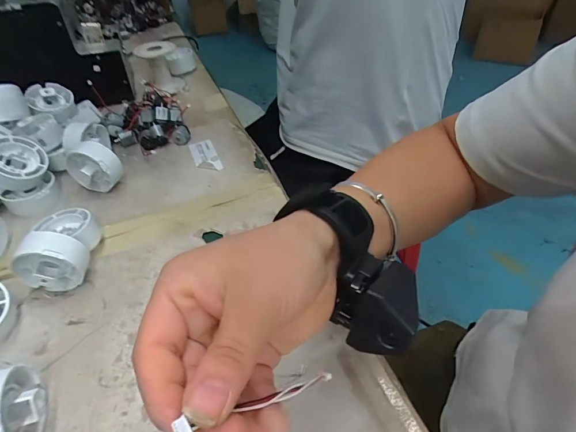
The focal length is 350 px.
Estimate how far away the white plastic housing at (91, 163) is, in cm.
39.6
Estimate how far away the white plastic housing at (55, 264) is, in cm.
30.2
